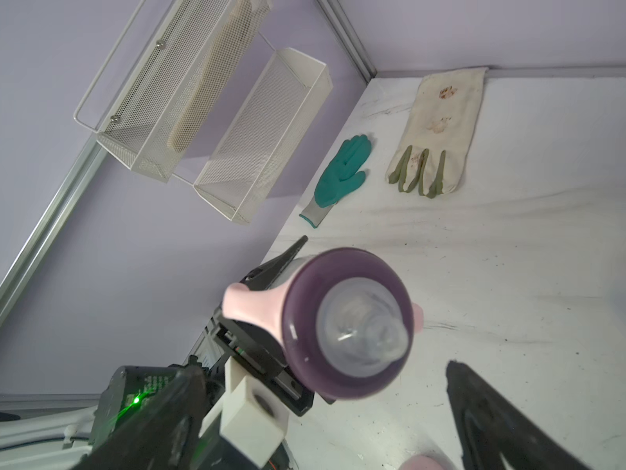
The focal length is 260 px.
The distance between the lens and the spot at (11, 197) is 44.1 cm.
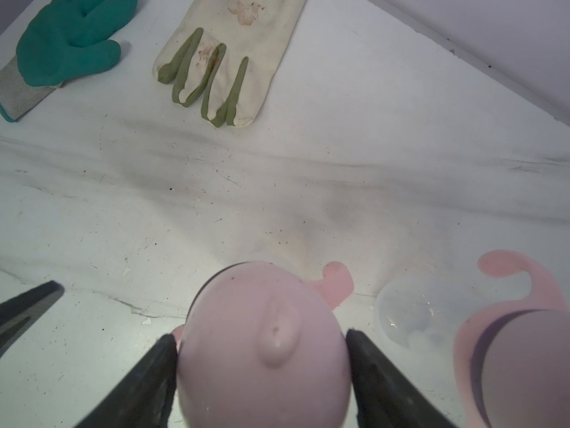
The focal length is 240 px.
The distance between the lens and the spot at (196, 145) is 27.1 cm.
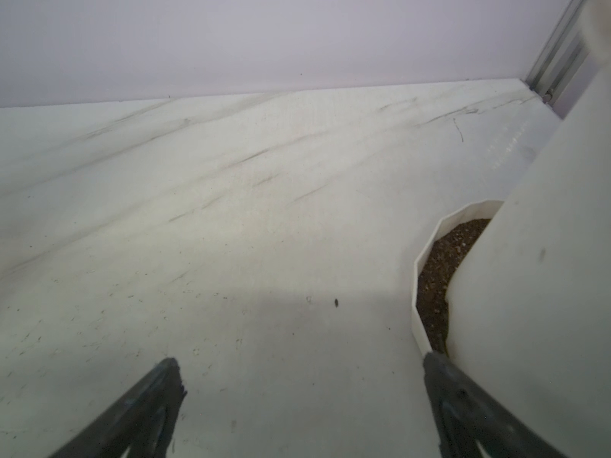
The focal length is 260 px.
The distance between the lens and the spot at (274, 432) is 13.0 cm.
